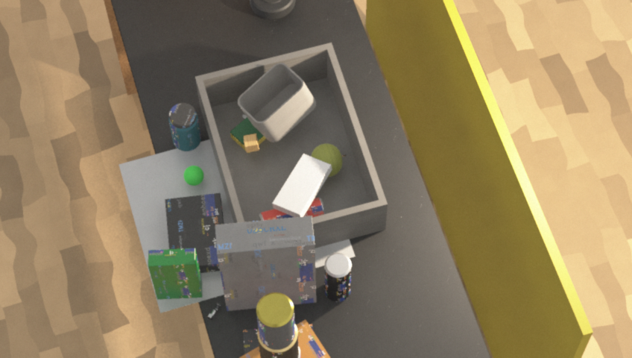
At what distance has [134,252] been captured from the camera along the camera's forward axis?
3.744 m

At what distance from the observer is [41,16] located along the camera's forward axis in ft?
13.396

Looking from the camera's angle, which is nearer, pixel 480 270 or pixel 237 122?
pixel 237 122

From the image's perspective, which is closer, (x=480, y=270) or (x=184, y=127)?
(x=184, y=127)

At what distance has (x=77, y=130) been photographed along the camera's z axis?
3.912m

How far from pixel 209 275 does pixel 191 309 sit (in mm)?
756

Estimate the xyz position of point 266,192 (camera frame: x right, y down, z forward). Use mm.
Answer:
(-105, 29, 3014)

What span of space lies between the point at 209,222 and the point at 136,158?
97.5 cm

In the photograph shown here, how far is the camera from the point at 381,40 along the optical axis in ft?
12.753

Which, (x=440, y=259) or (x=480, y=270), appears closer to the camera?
(x=440, y=259)

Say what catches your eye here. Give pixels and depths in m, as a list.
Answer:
- bin (276,102): 3.059 m
- can (276,321): 2.499 m

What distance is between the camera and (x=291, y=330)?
2552mm

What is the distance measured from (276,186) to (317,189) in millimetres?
125

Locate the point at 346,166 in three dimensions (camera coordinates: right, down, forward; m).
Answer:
(0.064, -0.026, 3.041)

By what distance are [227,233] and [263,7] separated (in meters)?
0.719

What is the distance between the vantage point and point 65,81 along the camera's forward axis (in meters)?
3.984

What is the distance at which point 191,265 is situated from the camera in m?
2.766

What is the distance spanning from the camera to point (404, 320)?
288.5 centimetres
